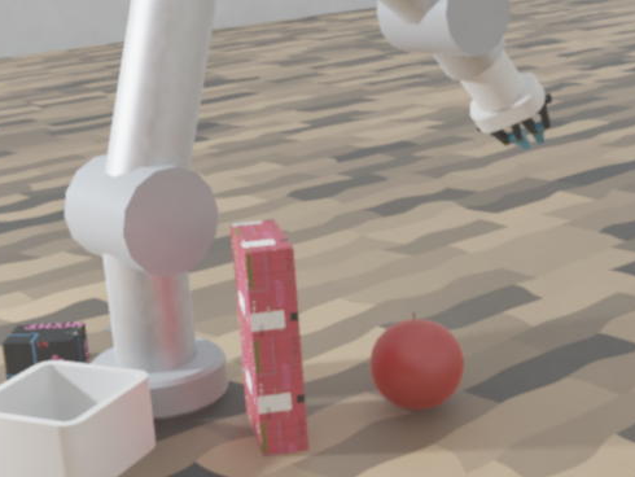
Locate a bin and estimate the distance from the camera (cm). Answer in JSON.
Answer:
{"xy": [60, 446], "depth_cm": 88.0}

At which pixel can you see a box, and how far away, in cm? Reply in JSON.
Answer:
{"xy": [270, 336], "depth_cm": 91.5}

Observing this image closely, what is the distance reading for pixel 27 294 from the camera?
140.2 centimetres

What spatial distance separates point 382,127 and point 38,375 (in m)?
1.395

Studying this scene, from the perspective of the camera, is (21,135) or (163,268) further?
(21,135)

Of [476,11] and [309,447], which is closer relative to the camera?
[309,447]

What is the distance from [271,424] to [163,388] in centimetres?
12.5

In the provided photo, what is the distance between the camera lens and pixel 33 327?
116.6cm

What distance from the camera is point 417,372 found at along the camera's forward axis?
969 millimetres

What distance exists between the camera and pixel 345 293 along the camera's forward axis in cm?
132.5

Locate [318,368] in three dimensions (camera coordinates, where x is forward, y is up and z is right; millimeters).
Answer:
(1113, -122, 1)

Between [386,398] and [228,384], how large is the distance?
16.8 cm

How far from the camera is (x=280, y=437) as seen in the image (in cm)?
93.8

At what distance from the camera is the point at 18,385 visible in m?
0.971

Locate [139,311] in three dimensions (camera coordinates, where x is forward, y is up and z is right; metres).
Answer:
(1.022, -0.063, -0.153)

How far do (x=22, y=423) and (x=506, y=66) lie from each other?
64.4 centimetres

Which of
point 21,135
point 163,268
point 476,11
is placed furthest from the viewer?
point 21,135

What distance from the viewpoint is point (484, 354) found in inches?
44.04

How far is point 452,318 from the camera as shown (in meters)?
1.222
